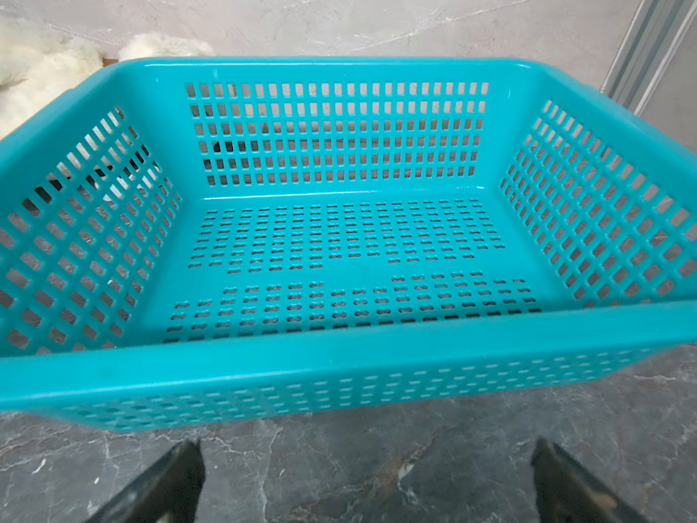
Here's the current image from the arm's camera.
Q: Determine whether the point at [522, 330] or the point at [308, 419] is closer to the camera. Return JSON.
A: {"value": "point at [522, 330]"}
Q: At what distance from the camera does the point at [32, 108] appear? Report lengths in cm. Roughly is fine. Return JSON.
A: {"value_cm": 29}
Q: How far back from the lens is the point at [10, 218]? Report lengths in cm. Roughly is fine. Return JSON.
A: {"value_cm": 17}
Q: Does the camera see the point at [503, 129] from a shorter distance than the point at [334, 319]? Return JSON.
A: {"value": false}
Q: Is the gap between the camera and the point at [236, 48] smaller than 60 centimetres? Return JSON.
A: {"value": true}
